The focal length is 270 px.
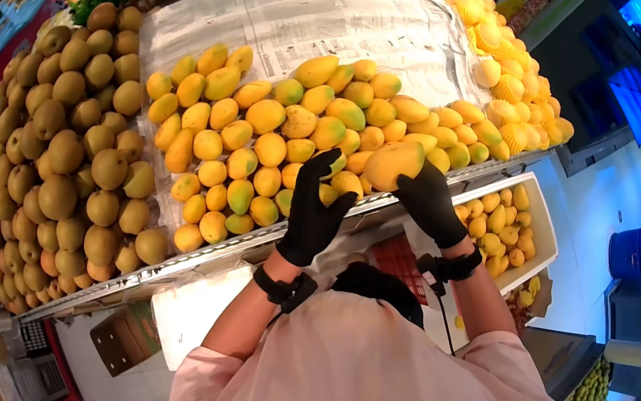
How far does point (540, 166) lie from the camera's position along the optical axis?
1.664 metres

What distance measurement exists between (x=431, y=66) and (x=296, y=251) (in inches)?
26.89

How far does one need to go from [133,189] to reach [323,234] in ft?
1.471

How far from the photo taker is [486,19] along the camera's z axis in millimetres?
698

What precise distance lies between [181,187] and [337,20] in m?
0.584

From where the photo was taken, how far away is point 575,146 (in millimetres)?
1725

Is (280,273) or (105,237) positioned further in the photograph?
(105,237)

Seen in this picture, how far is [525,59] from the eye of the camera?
2.249 feet

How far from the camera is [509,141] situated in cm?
67.6

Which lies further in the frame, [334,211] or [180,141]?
[180,141]

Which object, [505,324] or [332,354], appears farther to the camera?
[505,324]

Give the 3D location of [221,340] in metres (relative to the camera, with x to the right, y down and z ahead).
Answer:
(-0.152, 0.206, 0.352)

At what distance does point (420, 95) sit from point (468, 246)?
19.59 inches

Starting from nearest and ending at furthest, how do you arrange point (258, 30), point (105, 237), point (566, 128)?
1. point (105, 237)
2. point (258, 30)
3. point (566, 128)

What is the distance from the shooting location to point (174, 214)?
0.621 meters

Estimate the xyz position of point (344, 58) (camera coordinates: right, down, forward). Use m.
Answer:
(0.059, -0.377, 0.651)

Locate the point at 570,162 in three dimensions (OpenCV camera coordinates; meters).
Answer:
(2.341, -0.448, 1.758)

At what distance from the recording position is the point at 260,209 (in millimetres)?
551

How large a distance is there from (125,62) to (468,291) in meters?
0.853

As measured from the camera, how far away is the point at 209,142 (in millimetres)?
525

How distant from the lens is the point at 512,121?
2.276 ft

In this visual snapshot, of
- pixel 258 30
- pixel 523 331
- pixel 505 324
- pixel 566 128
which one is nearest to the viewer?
pixel 505 324

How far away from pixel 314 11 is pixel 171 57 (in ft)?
1.297
